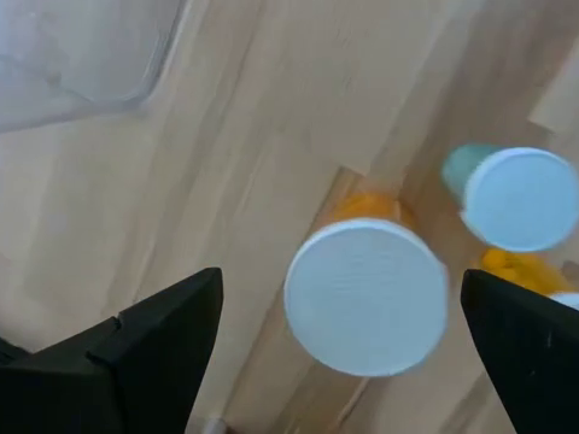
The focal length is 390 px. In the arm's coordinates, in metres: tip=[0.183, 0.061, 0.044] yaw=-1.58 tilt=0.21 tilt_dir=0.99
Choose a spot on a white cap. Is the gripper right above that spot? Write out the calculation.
White cap: at (367, 283)
Where the gripper would land: (358, 257)
Offset right in the picture ≈ 0.003 m
Offset up in the picture ≈ -0.009 m
Picture right, in the arm's axes = (cos(yaw), sin(yaw)) = (cos(-1.58), sin(-1.58)) = (-0.009, -1.000)
Picture up, in the arm's axes = (-sin(yaw), cos(yaw)) = (1.000, -0.009)
Move = offset right × picture right + offset up × picture up = 0.003 × (-0.009, -1.000) + (-0.009) × (1.000, -0.009) = (-0.009, -0.003) m
Goal = tip + move = (0.183, 0.061) + (-0.009, -0.003) = (0.174, 0.058) m
Length of the move = √((-0.009)² + (-0.003)²) = 0.009 m
Lined up (within 0.02 m)? 0.009 < 0.02, so yes
